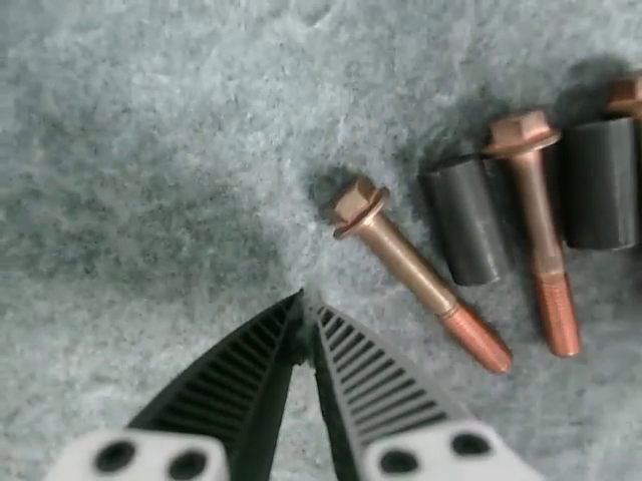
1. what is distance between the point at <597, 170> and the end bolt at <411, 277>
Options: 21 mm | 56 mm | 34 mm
56 mm
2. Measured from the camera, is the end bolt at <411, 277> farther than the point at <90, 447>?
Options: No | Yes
Yes
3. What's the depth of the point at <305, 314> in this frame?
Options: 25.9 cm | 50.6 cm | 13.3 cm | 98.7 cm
13.3 cm
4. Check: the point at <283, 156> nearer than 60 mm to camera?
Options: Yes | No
No
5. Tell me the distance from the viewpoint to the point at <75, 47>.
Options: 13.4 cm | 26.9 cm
13.4 cm
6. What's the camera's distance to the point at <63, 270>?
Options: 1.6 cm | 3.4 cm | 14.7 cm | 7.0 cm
14.7 cm
